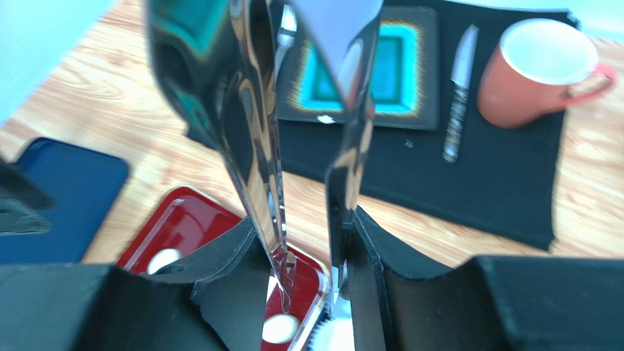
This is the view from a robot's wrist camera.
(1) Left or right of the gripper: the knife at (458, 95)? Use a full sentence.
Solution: Measured against the claw, the knife at (458, 95) lies right.
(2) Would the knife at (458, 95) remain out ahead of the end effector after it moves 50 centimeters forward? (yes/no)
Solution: no
